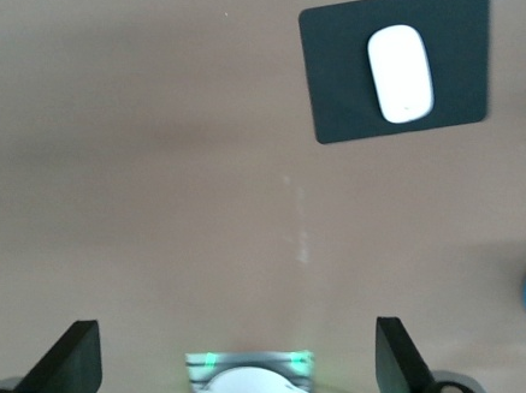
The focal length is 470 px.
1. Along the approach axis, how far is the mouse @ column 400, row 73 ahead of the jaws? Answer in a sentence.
The remaining forward travel before the fingers are even with the mouse @ column 400, row 73 is 14.6 inches.
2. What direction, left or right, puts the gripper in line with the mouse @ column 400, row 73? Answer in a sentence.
Measured against the claw, the mouse @ column 400, row 73 lies right.
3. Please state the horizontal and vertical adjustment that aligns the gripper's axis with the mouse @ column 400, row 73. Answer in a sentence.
To line the gripper up with the mouse @ column 400, row 73 in its own frame, it should move 6.2 inches to the right and 4.6 inches up.
